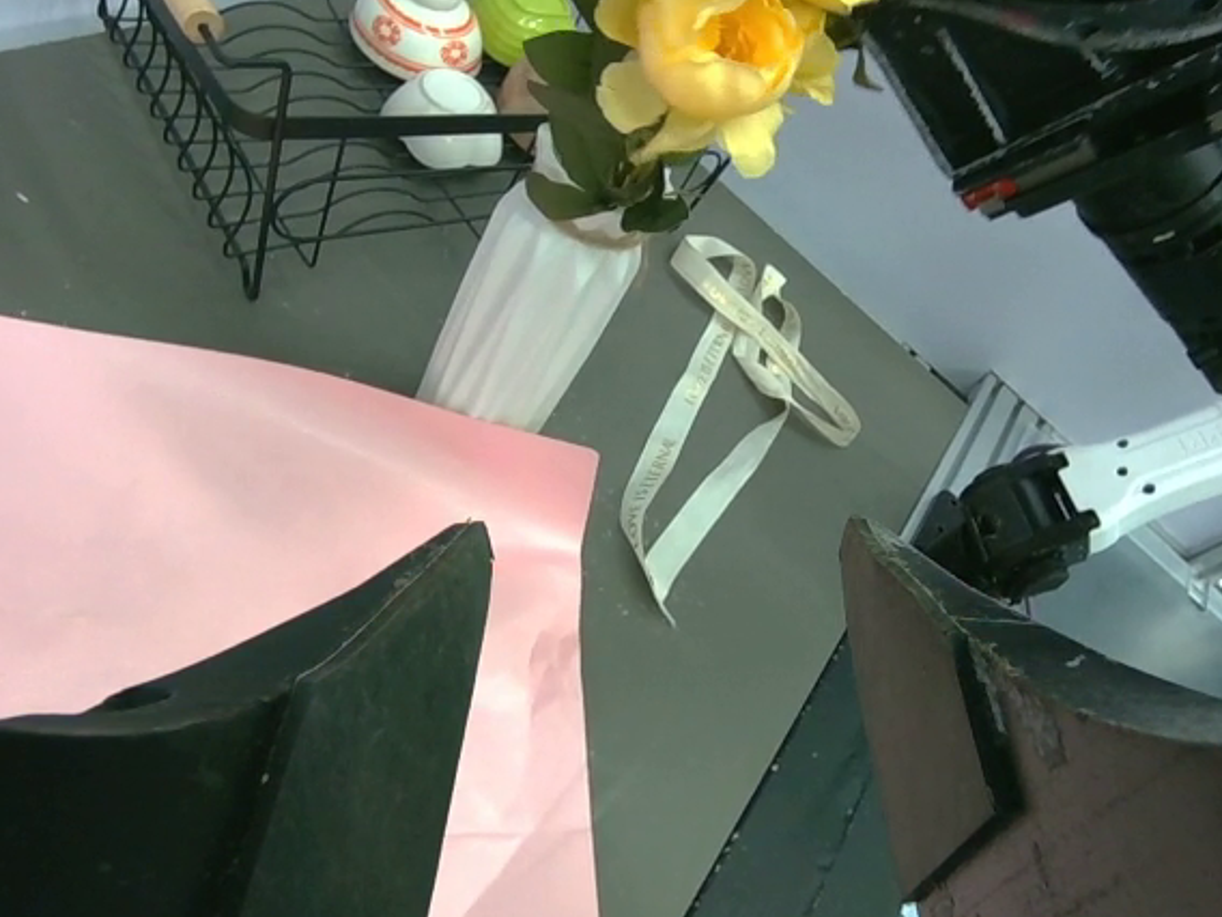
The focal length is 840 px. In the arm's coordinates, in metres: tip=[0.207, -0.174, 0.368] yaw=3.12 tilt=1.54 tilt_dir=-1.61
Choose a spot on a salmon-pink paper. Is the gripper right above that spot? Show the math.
Salmon-pink paper: at (164, 502)
Going straight down, the gripper lands at: (367, 882)
Gap right in the image ≈ -0.148 m
Gap up in the image ≈ 0.172 m
Image right, in the arm's axes = (cos(yaw), sin(yaw)) = (cos(3.12), sin(3.12)) = (-1.000, 0.022)
Image up, in the arm's axes = (-sin(yaw), cos(yaw)) = (-0.022, -1.000)
Move = gap right · image right + gap up · image up = -0.148 · (-1.000, 0.022) + 0.172 · (-0.022, -1.000) = (0.144, -0.175) m
New position = tip + move = (0.207, -0.174) + (0.144, -0.175) = (0.351, -0.349) m
Length of the move = √(0.144² + (-0.175)²) = 0.227 m
Lined up (within 0.02 m)? 0.227 ≥ 0.02, so no
